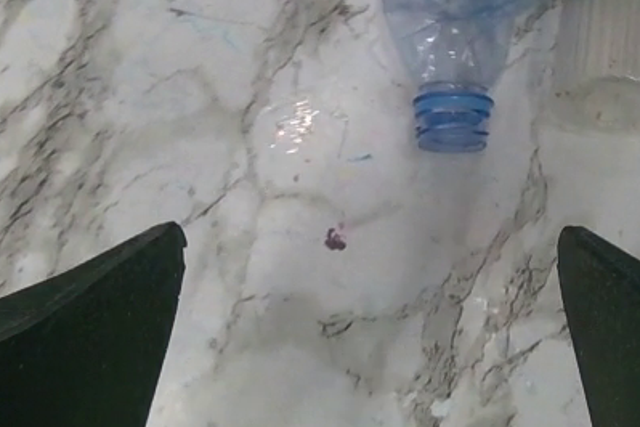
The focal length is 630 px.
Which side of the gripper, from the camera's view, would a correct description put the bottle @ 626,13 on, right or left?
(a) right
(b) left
a
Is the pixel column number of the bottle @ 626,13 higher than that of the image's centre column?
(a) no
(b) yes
b
